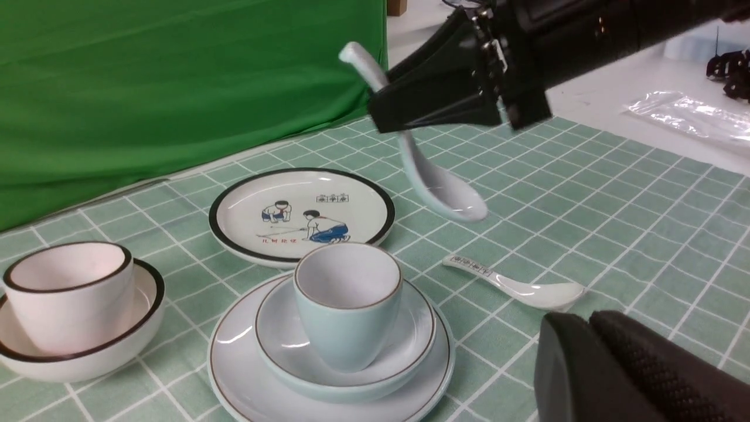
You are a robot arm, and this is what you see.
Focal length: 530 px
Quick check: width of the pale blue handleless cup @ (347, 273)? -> 2.6 in
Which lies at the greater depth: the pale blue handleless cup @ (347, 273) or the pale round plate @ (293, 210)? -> the pale round plate
